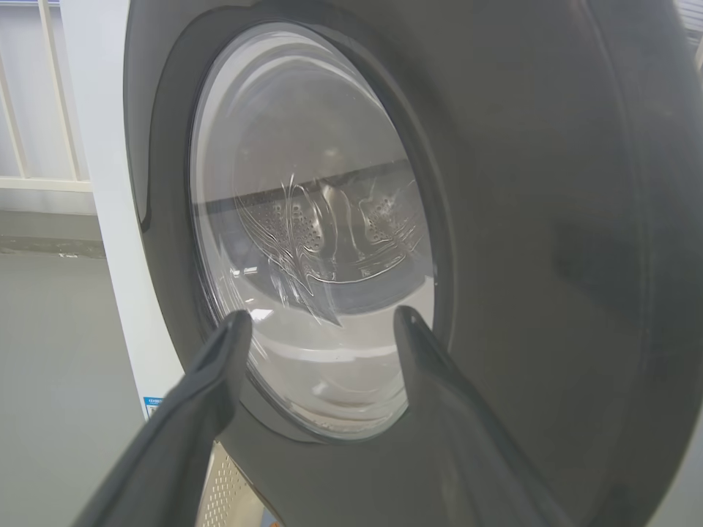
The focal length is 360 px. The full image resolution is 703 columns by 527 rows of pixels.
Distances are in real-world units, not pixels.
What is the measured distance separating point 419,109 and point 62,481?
714 mm

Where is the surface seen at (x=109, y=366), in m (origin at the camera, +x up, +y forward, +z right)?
(-0.218, 0.738, -0.510)

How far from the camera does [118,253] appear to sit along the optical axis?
42.2cm

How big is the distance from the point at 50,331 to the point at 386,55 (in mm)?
1025

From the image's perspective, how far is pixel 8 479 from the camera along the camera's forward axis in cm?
50.6

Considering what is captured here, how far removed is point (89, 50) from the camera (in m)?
0.330

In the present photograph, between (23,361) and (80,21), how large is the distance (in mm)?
736

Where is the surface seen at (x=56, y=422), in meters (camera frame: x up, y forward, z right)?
(-0.281, 0.603, -0.518)

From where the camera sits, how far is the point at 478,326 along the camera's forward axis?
134 mm

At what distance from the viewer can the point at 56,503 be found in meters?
0.489

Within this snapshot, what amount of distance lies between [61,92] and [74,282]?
56.7cm

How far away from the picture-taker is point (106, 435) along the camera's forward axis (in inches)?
23.54

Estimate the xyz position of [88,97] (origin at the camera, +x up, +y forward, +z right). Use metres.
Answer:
(0.168, 0.344, -0.266)

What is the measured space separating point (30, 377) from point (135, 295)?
0.475 meters

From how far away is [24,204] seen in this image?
1.190 metres

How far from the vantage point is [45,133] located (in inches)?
41.13

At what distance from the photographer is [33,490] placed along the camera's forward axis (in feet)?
1.636

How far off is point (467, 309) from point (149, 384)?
1.746 feet
